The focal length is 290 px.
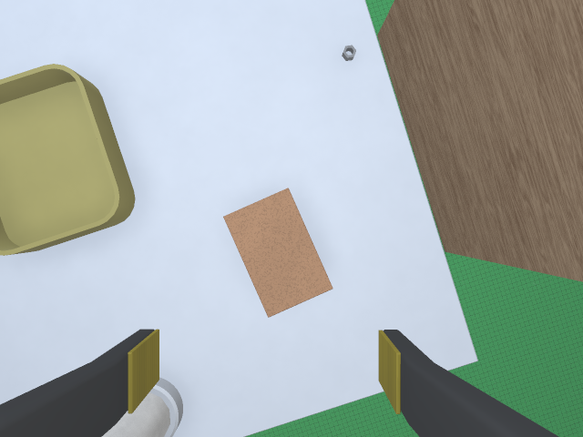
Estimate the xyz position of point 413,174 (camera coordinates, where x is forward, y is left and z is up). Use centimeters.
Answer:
(40.5, -16.8, 6.1)

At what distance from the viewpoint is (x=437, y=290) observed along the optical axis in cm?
40.5

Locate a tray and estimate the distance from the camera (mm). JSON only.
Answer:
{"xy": [57, 161], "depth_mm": 395}

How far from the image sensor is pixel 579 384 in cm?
103.5

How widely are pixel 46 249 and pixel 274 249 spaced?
326 millimetres

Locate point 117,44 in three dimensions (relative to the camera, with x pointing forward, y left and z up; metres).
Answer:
(0.399, 0.237, 0.237)

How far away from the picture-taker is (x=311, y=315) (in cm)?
40.3

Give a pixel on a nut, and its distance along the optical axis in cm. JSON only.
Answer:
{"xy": [351, 50], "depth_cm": 39.9}

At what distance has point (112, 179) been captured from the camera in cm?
36.2

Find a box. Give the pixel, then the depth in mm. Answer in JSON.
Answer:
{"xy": [278, 252], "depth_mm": 315}

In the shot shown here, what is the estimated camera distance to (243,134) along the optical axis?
0.401 meters

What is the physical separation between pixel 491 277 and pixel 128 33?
1.208 m

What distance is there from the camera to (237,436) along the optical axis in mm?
402

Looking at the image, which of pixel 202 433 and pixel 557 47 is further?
pixel 557 47

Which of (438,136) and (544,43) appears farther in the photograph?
(438,136)

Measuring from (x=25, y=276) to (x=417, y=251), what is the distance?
0.537 metres

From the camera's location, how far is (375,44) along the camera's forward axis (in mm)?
403

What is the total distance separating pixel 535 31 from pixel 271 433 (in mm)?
1280

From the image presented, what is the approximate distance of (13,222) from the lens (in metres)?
0.395

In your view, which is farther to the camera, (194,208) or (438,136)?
(438,136)
